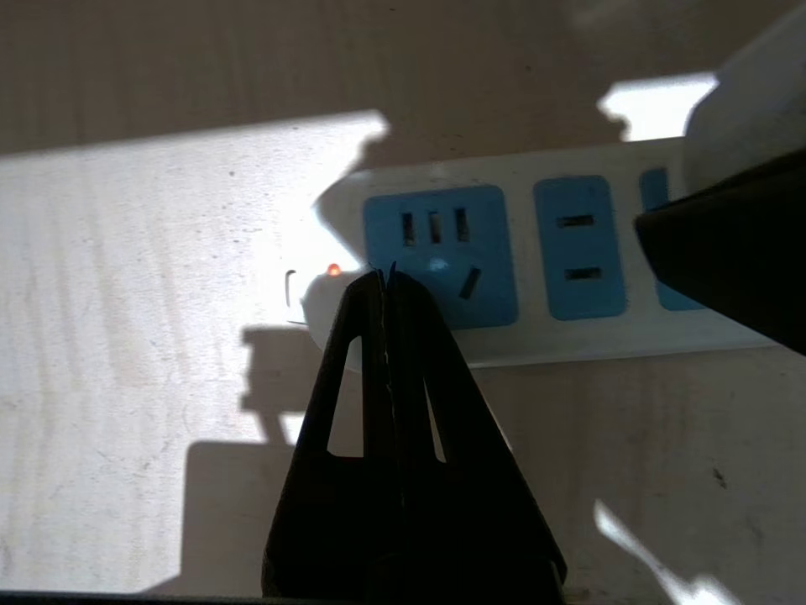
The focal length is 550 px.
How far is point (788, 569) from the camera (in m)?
0.142
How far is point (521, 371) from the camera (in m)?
0.155
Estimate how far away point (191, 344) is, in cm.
16.8
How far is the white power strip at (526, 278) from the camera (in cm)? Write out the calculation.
Real size ≈ 5.2 cm
Edge pixels: (516, 155), (533, 362)
Apparent size = √((533 − 516)² + (362 − 155)²) = 208 px
Distance from the camera = focal length × real size ÷ apparent size = 550 × 5.2 ÷ 208 = 13.8 cm
